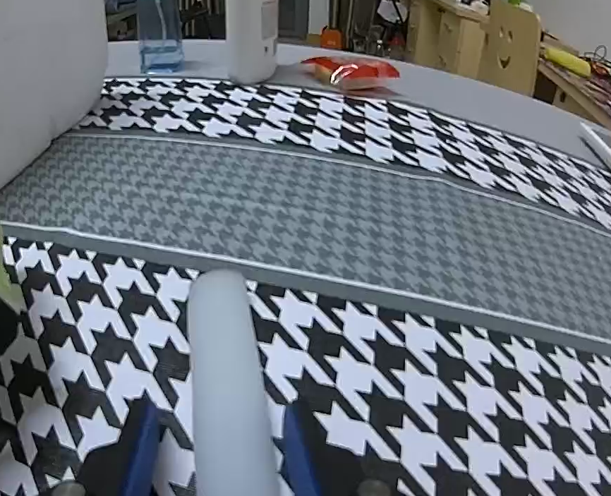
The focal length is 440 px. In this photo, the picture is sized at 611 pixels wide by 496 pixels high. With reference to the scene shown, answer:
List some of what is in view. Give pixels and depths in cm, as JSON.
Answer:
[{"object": "white foam cylinder", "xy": [230, 384], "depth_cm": 12.3}]

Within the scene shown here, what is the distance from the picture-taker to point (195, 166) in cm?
24.1

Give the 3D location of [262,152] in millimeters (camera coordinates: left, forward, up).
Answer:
(25, 259, 58)

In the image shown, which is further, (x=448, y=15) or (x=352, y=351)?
(x=448, y=15)

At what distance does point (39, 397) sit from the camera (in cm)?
11.8

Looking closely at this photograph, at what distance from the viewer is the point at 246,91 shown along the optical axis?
345 mm

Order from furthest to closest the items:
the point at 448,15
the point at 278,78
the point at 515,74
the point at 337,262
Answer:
1. the point at 448,15
2. the point at 515,74
3. the point at 278,78
4. the point at 337,262

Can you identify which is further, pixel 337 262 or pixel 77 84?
pixel 77 84

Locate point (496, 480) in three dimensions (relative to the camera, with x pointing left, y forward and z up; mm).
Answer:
(-67, 117, -72)

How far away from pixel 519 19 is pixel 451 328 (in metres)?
1.056

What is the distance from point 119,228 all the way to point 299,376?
0.370 feet

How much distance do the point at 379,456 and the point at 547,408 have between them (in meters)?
0.075

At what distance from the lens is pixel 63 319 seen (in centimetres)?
14.5

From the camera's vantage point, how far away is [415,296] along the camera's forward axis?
177mm

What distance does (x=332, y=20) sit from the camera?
3.356 m

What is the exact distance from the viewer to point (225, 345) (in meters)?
0.134

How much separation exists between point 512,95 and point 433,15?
212.2cm

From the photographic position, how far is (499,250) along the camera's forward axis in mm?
213
